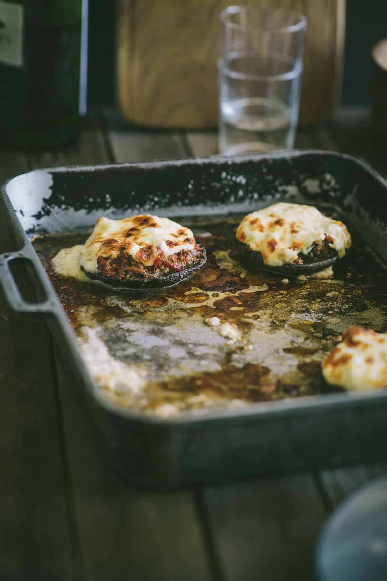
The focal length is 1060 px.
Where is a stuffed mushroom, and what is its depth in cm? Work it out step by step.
Location: (135, 253)
Opposite edges: (54, 258), (204, 250)
Size in the image = √((204 − 54)² + (258 − 250)²) = 150 px
Physical size ≈ 10.8 cm
Distance from the camera = focal length × physical size / size in the image = 1060 × 10.8 / 150 = 76.3 cm
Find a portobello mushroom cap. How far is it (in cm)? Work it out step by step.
Location: (150, 278)
Opposite edges: (89, 277), (204, 263)
Size in the image = √((204 − 89)² + (277 − 263)²) = 116 px
Physical size ≈ 8.3 cm
Distance from the camera = focal length × physical size / size in the image = 1060 × 8.3 / 116 = 75.8 cm
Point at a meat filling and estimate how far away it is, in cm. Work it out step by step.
Location: (155, 270)
Opposite edges: (98, 269), (202, 257)
Size in the image = √((202 − 98)² + (269 − 257)²) = 105 px
Physical size ≈ 7.5 cm
Distance from the camera = focal length × physical size / size in the image = 1060 × 7.5 / 105 = 75.7 cm
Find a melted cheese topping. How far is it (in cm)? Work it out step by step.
Location: (135, 239)
Opposite edges: (83, 247), (192, 233)
Size in the image = √((192 − 83)² + (247 − 233)²) = 110 px
Physical size ≈ 8.0 cm
Distance from the camera = focal length × physical size / size in the image = 1060 × 8.0 / 110 = 77.1 cm
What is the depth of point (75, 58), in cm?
91.4
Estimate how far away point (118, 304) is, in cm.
74.3
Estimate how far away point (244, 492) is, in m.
0.612
